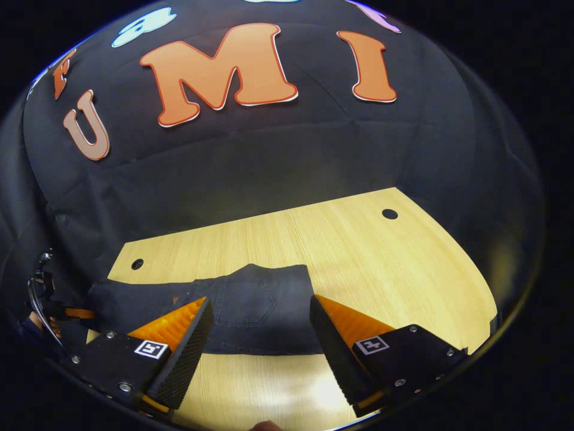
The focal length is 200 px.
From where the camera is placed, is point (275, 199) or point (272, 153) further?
point (275, 199)

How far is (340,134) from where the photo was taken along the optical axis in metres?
0.484

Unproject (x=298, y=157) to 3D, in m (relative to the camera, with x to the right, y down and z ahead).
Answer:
(0.037, -0.185, 0.524)

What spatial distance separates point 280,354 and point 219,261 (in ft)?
1.087

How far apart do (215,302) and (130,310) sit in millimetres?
276

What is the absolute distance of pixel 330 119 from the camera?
44.6cm

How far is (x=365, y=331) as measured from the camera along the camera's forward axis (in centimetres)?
8.9

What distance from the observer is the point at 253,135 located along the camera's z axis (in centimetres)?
45.4

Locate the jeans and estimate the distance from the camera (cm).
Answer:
[254,287], 36.7 cm

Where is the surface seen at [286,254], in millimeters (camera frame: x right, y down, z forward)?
(1, 118, 501)

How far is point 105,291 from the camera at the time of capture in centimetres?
36.1

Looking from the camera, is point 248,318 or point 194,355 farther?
point 248,318

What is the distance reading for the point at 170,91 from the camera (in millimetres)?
311

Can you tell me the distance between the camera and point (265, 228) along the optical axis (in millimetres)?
593

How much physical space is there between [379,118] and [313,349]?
2.174 ft

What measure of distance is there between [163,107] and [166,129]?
74mm

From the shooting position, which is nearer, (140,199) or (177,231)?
(140,199)

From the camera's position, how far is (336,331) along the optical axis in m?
0.094
